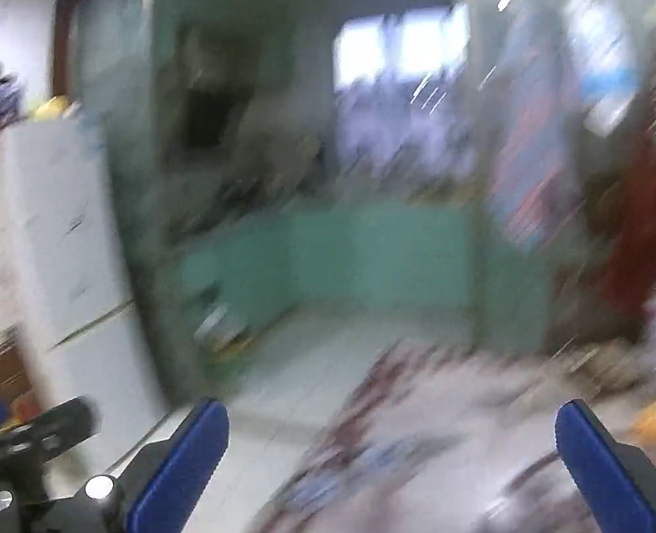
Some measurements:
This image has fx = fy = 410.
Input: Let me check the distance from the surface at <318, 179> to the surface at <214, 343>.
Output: 1820mm.
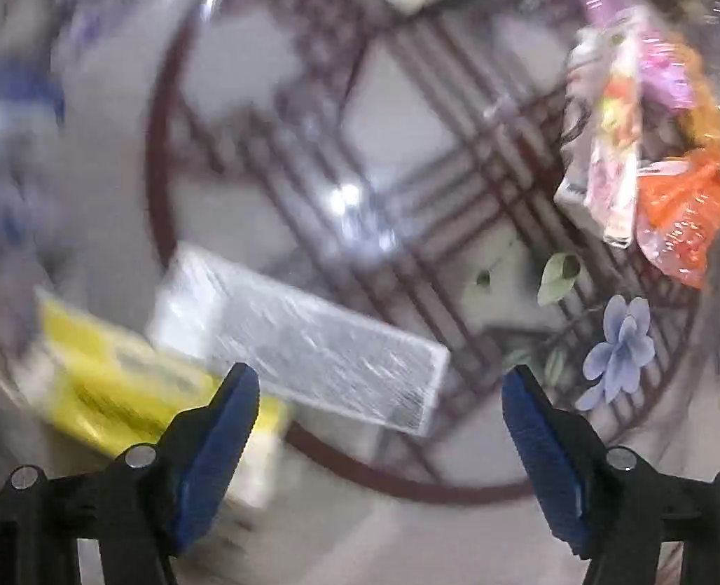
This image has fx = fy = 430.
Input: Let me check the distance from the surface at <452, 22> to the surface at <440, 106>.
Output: 70mm.
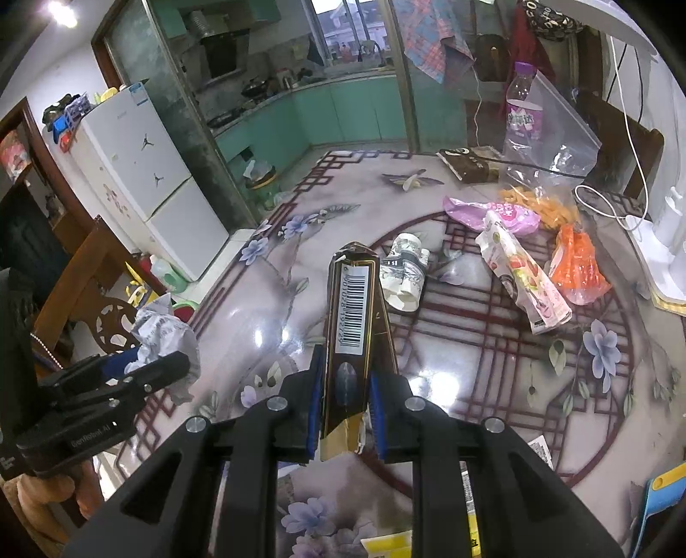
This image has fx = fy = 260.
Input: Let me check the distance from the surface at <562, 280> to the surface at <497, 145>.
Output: 859mm.
